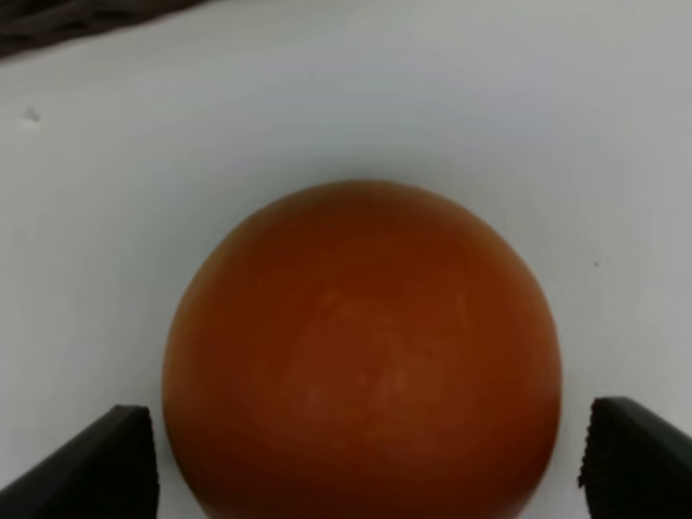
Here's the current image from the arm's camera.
Question: Quick one: pixel (198,436) or pixel (665,330), which is farther out from the camera? Tell me briefly.
Answer: Ranking pixel (665,330) and pixel (198,436) by depth, the farther comes out as pixel (665,330).

Question: What's the depth of pixel (477,317) in this frame? (Unit: centimeters) Round it. Tell me briefly.
Answer: The camera sees pixel (477,317) at a depth of 9 centimeters.

Question: Who's farther from the camera here, pixel (673,375) or pixel (79,462)? Tell me briefly.
Answer: When pixel (673,375) and pixel (79,462) are compared by camera distance, the farther is pixel (673,375).

Question: Can you tell how far pixel (271,436) is from the camera? (Unit: centimeters) Round it. Tell me briefly.
Answer: From the viewpoint of this photo, pixel (271,436) is 9 centimeters away.

